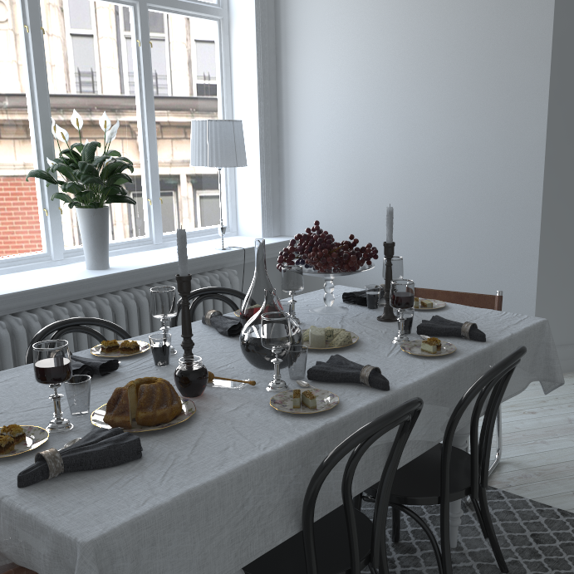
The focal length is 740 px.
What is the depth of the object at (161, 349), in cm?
226.0
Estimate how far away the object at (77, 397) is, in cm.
186.9
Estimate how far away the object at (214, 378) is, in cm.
210.0
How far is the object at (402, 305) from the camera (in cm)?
251.6
